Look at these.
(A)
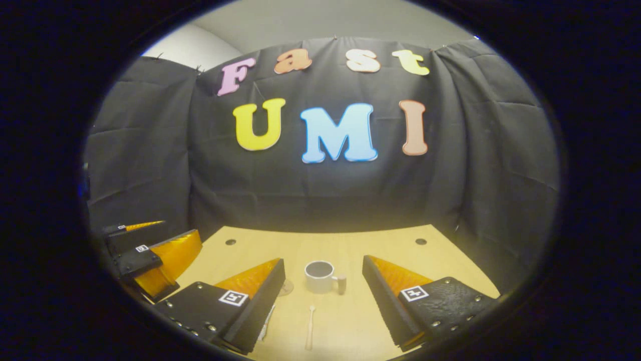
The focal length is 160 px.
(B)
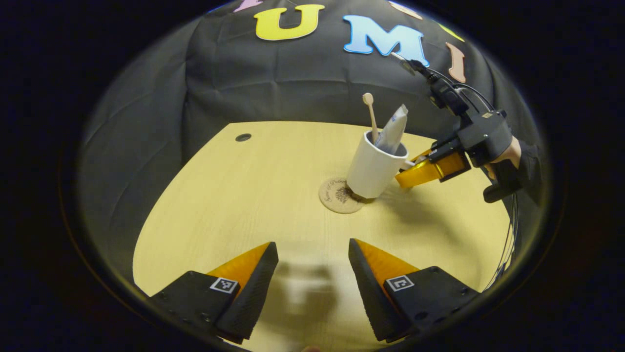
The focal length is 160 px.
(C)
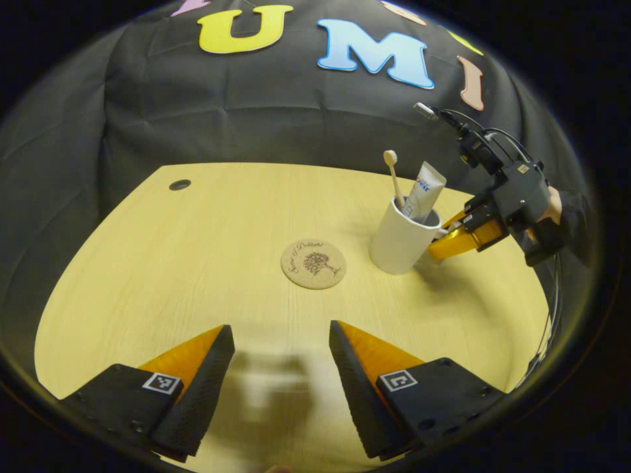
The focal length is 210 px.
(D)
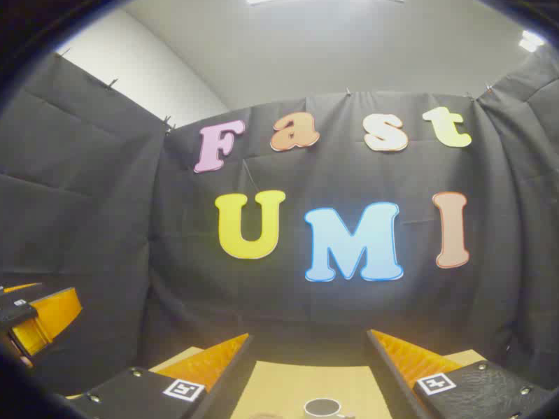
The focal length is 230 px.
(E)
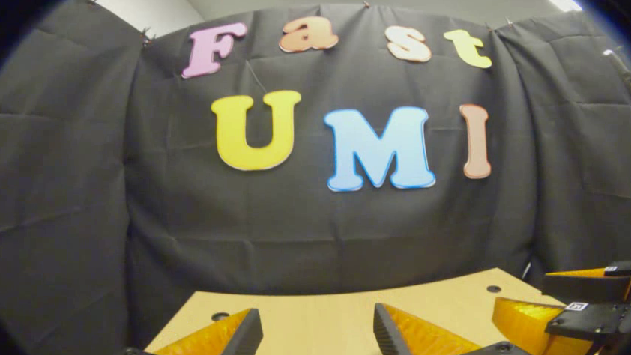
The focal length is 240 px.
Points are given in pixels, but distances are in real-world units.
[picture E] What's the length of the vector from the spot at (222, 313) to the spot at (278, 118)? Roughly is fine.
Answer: approximately 27 in
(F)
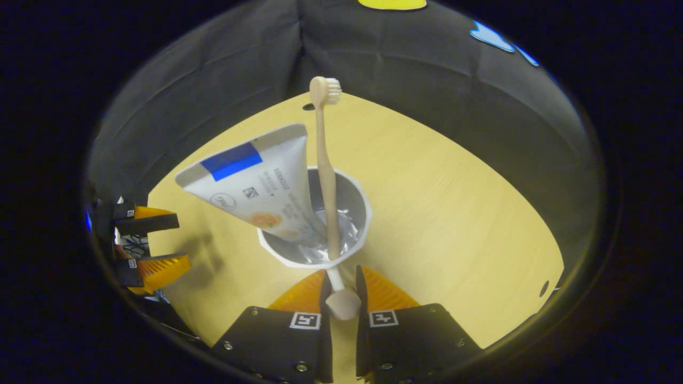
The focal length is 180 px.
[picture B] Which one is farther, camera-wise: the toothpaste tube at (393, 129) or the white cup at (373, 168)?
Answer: the white cup
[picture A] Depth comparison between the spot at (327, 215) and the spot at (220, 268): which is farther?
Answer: the spot at (327, 215)
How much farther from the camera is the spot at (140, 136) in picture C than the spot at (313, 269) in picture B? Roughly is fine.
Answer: 9 in
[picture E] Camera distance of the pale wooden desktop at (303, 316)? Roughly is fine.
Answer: approximately 21 in
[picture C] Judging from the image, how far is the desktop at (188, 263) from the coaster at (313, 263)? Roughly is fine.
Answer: approximately 7 in
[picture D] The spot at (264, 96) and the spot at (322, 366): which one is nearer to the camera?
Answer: the spot at (322, 366)
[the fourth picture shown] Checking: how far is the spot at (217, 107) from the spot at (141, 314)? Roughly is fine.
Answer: approximately 127 in
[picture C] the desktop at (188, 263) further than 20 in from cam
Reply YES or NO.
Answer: NO
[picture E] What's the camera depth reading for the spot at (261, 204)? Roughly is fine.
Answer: approximately 29 in
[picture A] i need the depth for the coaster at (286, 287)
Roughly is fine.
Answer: approximately 14 in
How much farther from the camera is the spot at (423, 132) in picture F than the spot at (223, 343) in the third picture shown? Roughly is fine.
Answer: 11 in
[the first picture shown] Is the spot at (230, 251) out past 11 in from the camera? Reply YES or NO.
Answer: YES
